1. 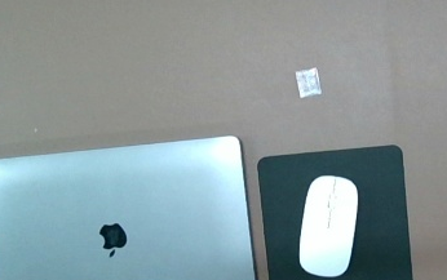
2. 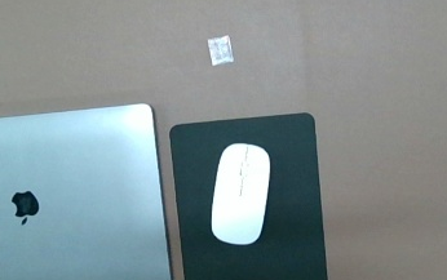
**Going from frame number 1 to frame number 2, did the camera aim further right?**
Yes.

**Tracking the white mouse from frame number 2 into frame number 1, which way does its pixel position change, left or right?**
Right.

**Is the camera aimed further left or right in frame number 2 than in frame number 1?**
Right.

